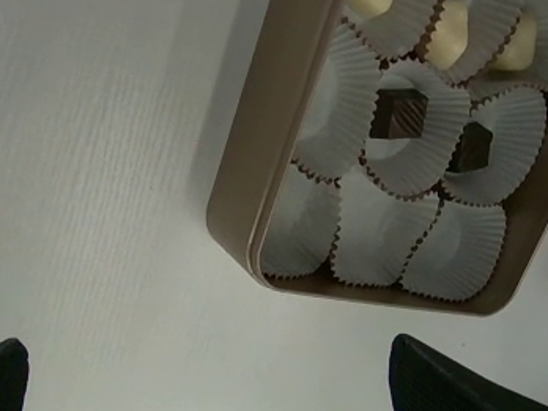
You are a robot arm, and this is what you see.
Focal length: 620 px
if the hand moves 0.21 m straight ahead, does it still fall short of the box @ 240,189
nope
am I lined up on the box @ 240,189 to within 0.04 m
nope
